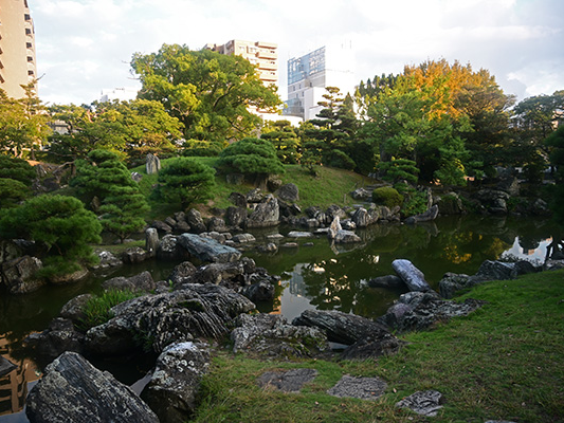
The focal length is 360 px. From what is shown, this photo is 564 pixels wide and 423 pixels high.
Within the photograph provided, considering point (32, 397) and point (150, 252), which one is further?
point (150, 252)

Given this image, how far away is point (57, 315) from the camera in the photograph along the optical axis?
294 inches

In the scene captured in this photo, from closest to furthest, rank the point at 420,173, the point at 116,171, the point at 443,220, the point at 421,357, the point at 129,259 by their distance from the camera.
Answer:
the point at 421,357 → the point at 129,259 → the point at 116,171 → the point at 443,220 → the point at 420,173

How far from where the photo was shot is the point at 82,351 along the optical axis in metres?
5.80

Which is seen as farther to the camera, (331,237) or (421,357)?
(331,237)

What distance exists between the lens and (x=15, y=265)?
30.1ft

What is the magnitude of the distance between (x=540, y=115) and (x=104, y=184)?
25959mm

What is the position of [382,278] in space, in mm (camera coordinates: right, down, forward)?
(2571, 1717, 9091)

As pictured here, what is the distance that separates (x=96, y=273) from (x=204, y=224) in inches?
266

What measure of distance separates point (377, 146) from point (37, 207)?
69.6 feet

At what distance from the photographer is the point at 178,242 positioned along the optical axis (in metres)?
12.3

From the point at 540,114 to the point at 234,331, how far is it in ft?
86.1

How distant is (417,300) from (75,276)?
880 centimetres

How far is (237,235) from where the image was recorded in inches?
592

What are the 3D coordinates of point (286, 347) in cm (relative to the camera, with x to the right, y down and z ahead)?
(6, 188, 493)

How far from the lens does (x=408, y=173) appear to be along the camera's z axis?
21209 millimetres

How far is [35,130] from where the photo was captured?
22114 mm

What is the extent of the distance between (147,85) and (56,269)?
20.0 m

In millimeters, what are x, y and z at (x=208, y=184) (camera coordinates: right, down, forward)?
(-3603, -1334, 17605)

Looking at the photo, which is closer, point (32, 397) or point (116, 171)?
point (32, 397)

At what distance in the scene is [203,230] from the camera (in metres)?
16.4

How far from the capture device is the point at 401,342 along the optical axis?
442cm

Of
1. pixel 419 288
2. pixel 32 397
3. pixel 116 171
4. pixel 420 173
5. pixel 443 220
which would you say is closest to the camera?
pixel 32 397
